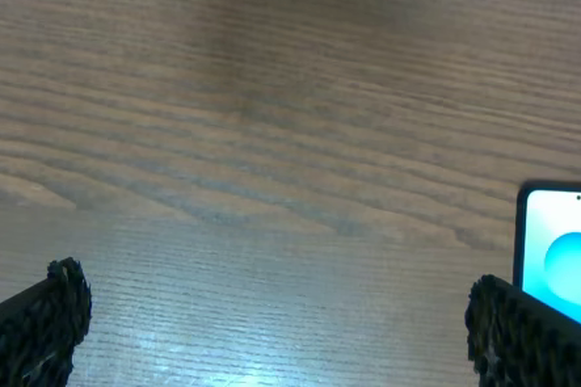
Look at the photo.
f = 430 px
What distance lies between the phone located at (x=573, y=215) and the tips of the gripper (cm)? Round it. Answer in a sentence.
The phone located at (x=573, y=215) is located 26cm from the end effector's fingertips.

